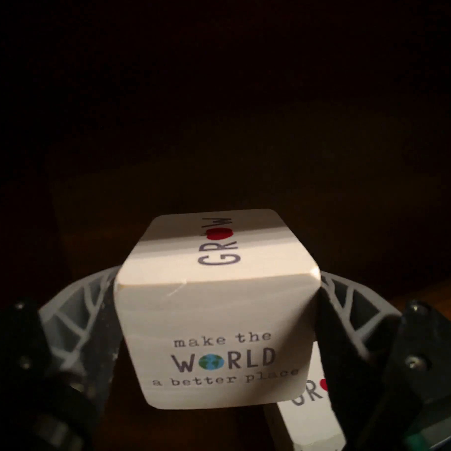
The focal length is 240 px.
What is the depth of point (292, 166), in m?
0.321
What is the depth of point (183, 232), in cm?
12.0
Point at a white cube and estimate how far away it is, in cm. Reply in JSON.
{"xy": [215, 289], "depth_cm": 7.9}
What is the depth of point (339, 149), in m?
0.320
